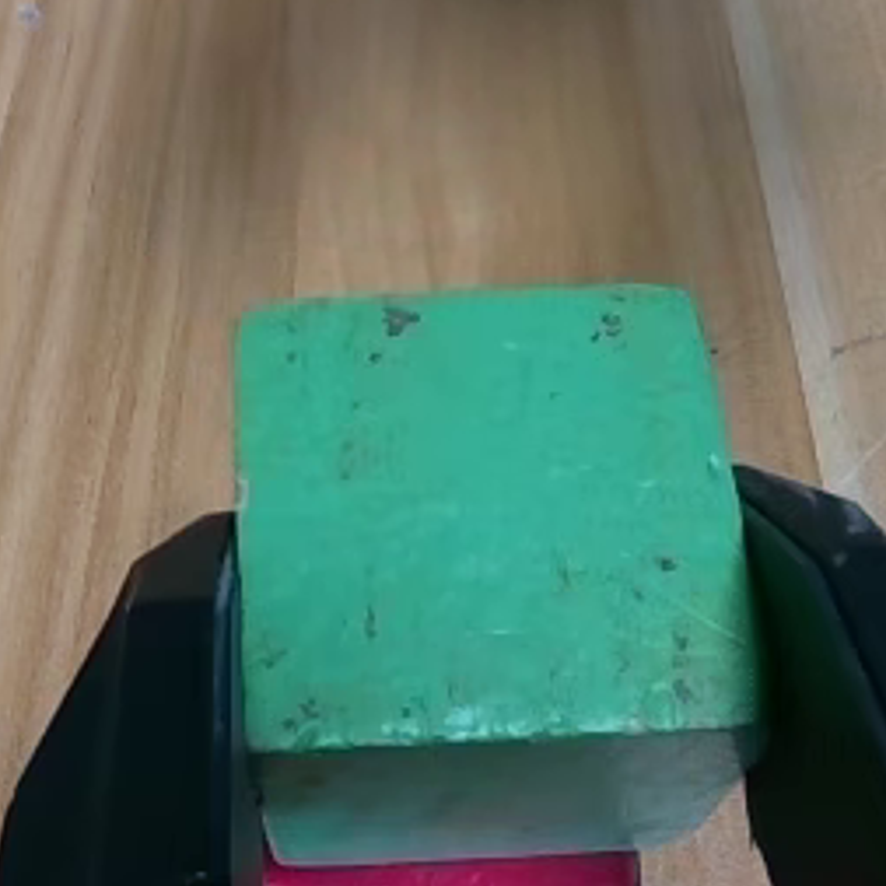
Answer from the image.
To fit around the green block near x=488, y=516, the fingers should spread 41 mm.
